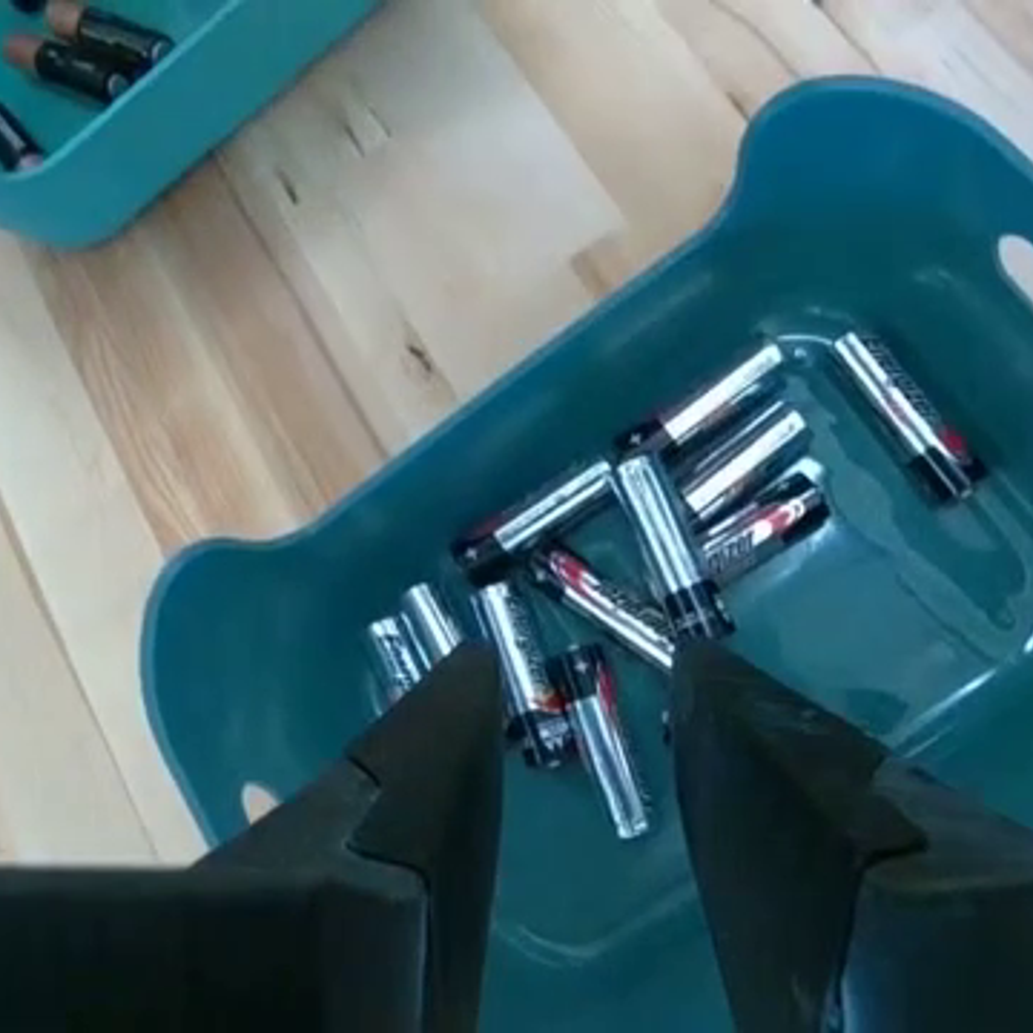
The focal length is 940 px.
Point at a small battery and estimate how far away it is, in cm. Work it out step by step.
Position in the image: (578, 670)
Opposite edges: (573, 648), (639, 835)
Span in the image = sqrt((639 - 573)**2 + (835 - 648)**2) = 198 px
True span ~ 4.9 cm
Depth = focal length * true span / span in the image = 940 * 4.9 / 198 = 23.3 cm
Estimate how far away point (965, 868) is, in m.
0.059
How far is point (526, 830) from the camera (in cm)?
24.6
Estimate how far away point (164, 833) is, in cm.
27.5
